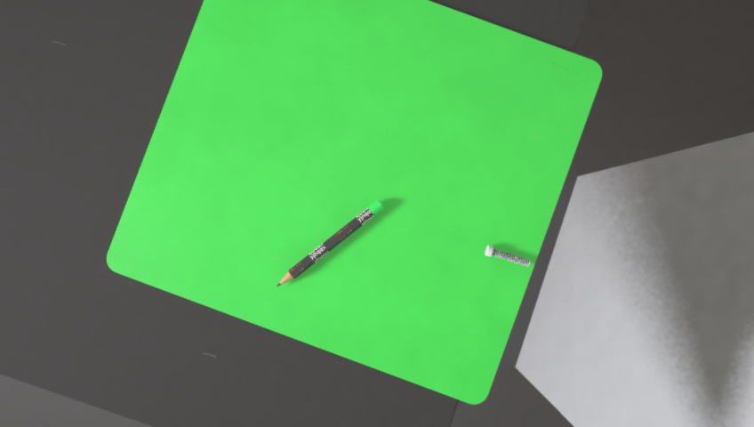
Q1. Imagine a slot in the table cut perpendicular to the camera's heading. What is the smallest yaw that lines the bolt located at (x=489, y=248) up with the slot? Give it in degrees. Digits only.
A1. 17

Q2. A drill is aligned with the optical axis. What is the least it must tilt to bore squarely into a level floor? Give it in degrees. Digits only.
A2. 2

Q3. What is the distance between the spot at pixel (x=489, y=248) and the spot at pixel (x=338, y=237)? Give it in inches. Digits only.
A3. 5.1

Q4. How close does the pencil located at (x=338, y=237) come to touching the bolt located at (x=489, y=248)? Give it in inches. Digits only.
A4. 3.8

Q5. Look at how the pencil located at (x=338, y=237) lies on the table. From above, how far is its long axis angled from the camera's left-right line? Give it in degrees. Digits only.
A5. 38

